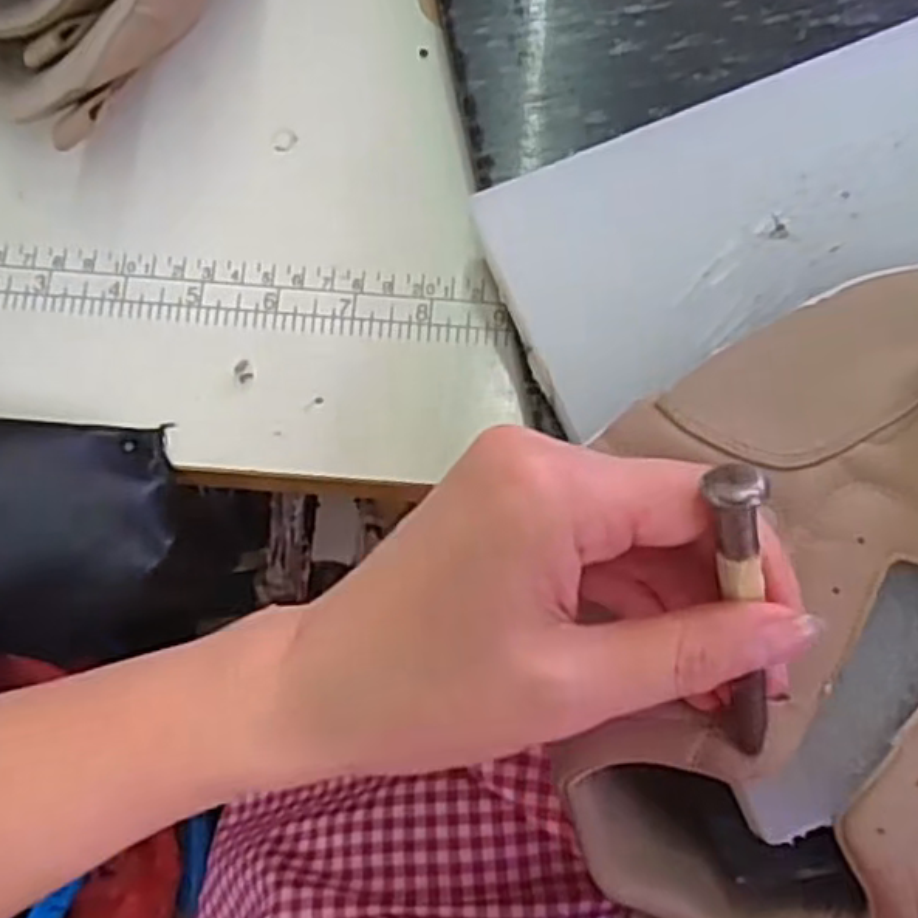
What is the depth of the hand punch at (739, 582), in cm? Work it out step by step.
Edges: (733, 461), (735, 746)
True size ≈ 6.5 cm
Apparent size = √((735 − 733)² + (746 − 461)²) = 285 px
Focal length ≈ 980 px
Distance from the camera = focal length × true size ÷ apparent size = 980 × 6.5 ÷ 285 = 22.4 cm
